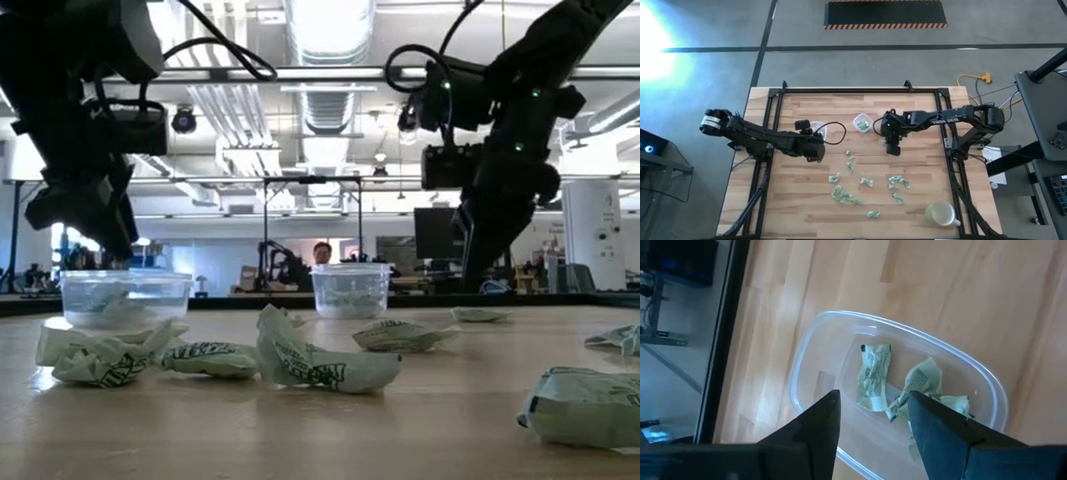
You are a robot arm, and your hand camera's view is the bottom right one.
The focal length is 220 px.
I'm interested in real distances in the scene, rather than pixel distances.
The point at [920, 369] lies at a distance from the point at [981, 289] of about 0.071 metres.
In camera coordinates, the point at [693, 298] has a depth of 2.151 metres.
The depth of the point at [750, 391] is 0.286 metres.
